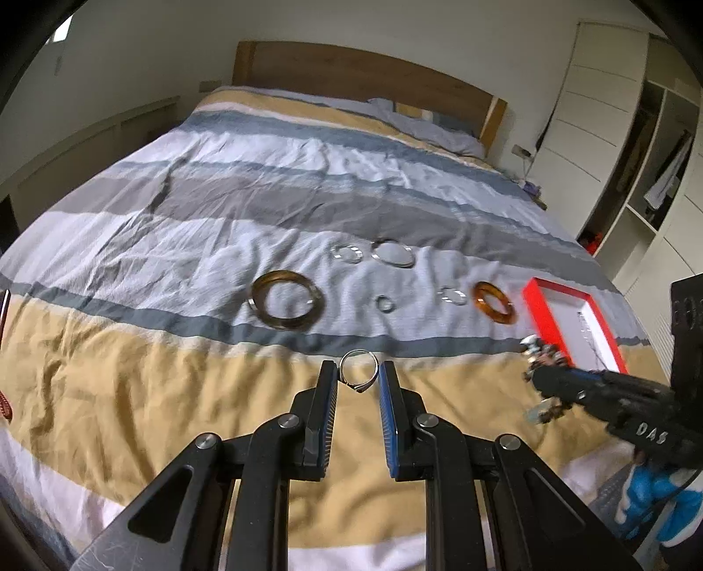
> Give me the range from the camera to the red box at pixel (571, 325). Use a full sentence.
The depth of the red box at pixel (571, 325) is 15.3 in.
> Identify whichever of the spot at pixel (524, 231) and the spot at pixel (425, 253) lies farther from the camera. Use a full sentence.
Out of the spot at pixel (524, 231) and the spot at pixel (425, 253), the one further from the camera is the spot at pixel (524, 231).
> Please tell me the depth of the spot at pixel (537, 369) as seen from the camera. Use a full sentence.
Measured from the camera, the spot at pixel (537, 369) is 5.7 in away.
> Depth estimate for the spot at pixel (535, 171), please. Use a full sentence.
The spot at pixel (535, 171) appears at a camera distance of 66.8 in.
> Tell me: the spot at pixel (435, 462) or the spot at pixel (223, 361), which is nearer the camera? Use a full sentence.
Depth-wise, of the spot at pixel (435, 462) and the spot at pixel (223, 361), the nearer is the spot at pixel (435, 462).
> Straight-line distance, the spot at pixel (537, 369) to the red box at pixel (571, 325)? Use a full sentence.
A string stretched from the spot at pixel (537, 369) to the red box at pixel (571, 325) would measure 14.8 in.
